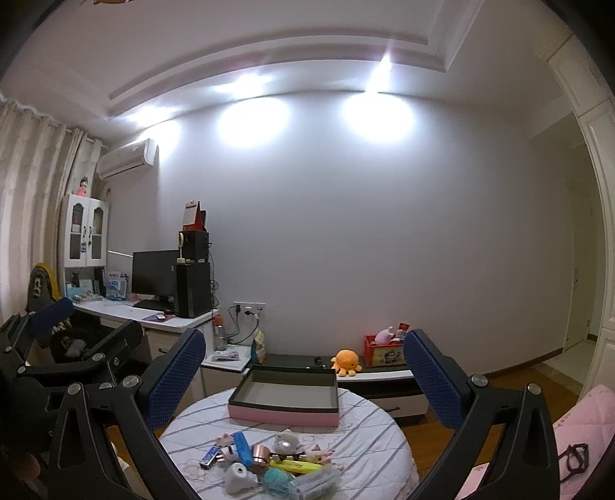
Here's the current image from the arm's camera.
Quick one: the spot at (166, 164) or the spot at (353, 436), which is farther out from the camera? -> The spot at (166, 164)
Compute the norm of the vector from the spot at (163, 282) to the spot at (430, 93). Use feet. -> 8.9 feet
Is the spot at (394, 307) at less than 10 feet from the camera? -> Yes
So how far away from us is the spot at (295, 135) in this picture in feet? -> 5.4 feet
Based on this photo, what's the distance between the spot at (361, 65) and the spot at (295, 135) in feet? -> 2.6 feet
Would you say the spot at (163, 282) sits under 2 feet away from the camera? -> No
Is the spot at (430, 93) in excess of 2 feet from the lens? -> Yes
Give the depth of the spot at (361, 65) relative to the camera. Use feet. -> 4.2 feet
